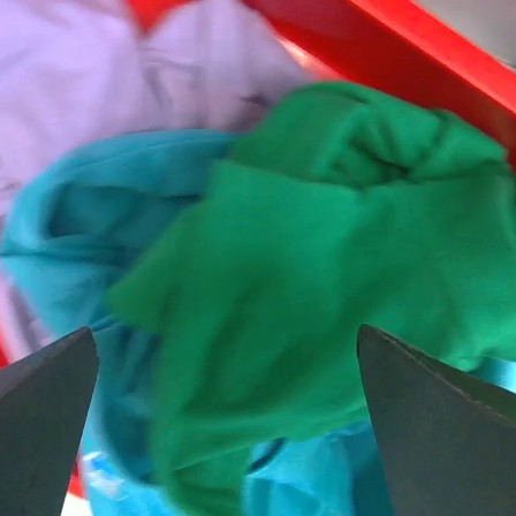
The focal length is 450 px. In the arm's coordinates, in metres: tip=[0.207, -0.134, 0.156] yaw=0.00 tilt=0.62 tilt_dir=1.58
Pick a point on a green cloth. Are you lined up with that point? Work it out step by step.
Green cloth: pixel (366, 207)
Spot straight below the gripper: (230, 305)
Error right in the picture ≈ 0.060 m
Error up in the picture ≈ 0.035 m
Picture right, in the arm's axes = (cos(yaw), sin(yaw)) = (cos(0.00), sin(0.00)) = (1.000, 0.000)
Picture up, in the arm's axes = (-sin(yaw), cos(yaw)) = (0.000, 1.000)
Move = error right × picture right + error up × picture up = 0.060 × (1.000, 0.000) + 0.035 × (0.000, 1.000) = (0.060, 0.035) m
New position = tip + move = (0.207, -0.134) + (0.060, 0.035) = (0.267, -0.099) m
Length of the move = √(0.060² + 0.035²) = 0.069 m
Lined up (within 0.02 m)? 0.069 ≥ 0.02, so no
